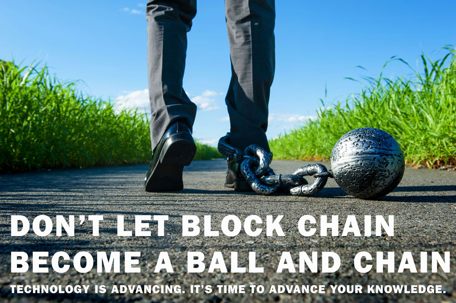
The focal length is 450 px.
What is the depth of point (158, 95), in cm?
124.2
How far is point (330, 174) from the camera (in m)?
1.15
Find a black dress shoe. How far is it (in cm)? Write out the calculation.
Location: (170, 160)
Endpoints: (157, 191), (186, 125)
Span in the image = √((186 - 157)² + (191 - 125)²) = 72 px
Real span ≈ 19.3 cm
Distance from the camera = focal length × real span / span in the image = 450 × 19.3 / 72 = 120.6 cm
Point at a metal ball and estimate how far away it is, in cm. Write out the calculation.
Location: (367, 162)
Endpoints: (331, 152), (403, 173)
Span in the image = √((403 - 331)² + (173 - 152)²) = 75 px
Real span ≈ 18.0 cm
Distance from the camera = focal length × real span / span in the image = 450 × 18.0 / 75 = 108.0 cm
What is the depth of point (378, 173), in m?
1.06
